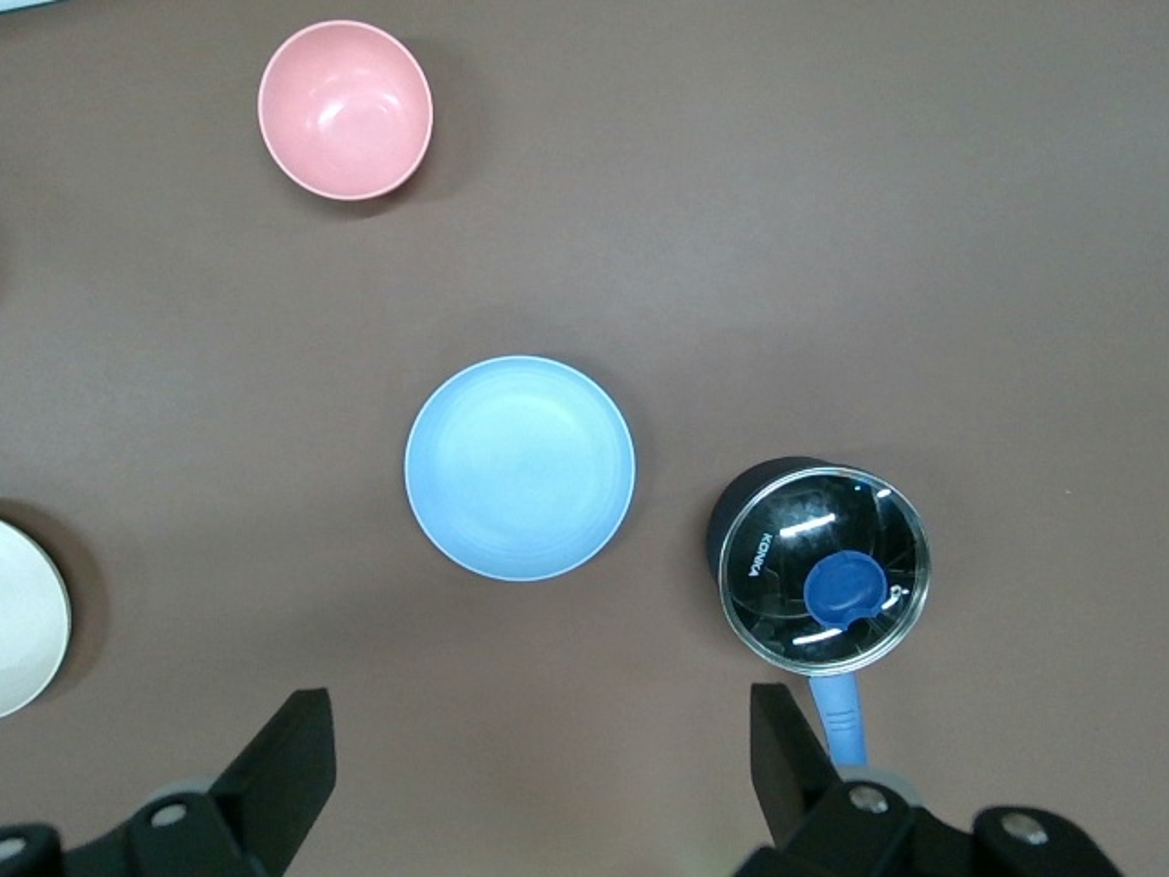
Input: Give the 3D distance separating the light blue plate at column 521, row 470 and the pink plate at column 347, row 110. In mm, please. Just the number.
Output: 335
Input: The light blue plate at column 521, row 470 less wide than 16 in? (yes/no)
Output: Yes.
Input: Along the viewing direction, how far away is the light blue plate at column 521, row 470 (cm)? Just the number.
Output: 63.6
